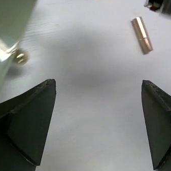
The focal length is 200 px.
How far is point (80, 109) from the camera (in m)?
0.361
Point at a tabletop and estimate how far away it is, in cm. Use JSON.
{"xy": [94, 70], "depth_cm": 38.5}
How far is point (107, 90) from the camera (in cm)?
39.2
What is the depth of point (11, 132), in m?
0.081
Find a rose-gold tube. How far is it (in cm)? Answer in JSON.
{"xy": [141, 35], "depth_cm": 43.7}
